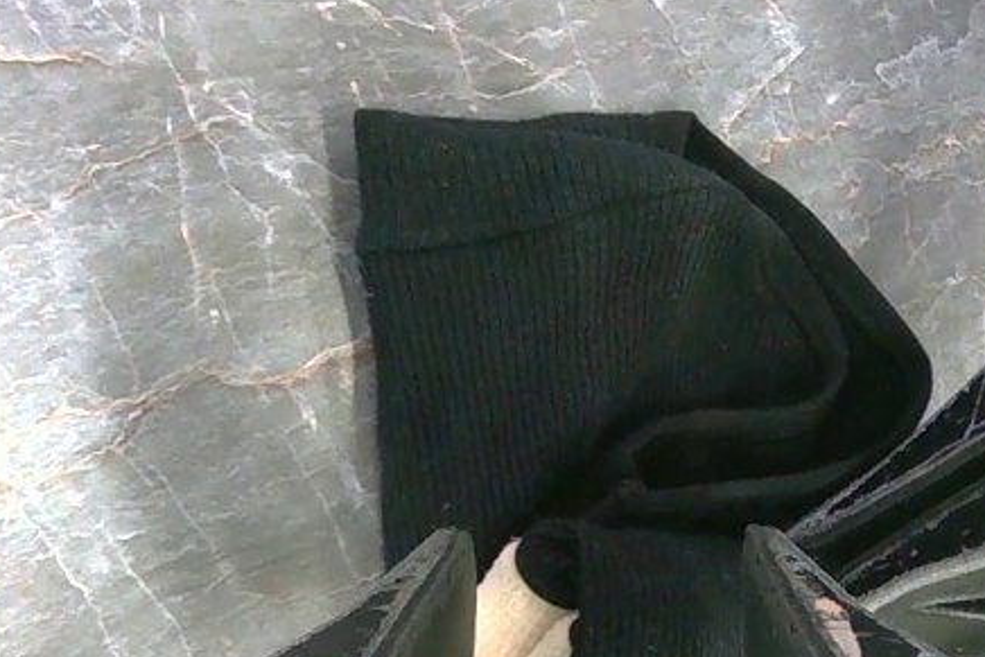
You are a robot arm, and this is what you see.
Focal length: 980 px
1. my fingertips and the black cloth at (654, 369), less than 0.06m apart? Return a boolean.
True
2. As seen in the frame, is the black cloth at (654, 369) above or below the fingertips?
Above
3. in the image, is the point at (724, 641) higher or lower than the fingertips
Lower
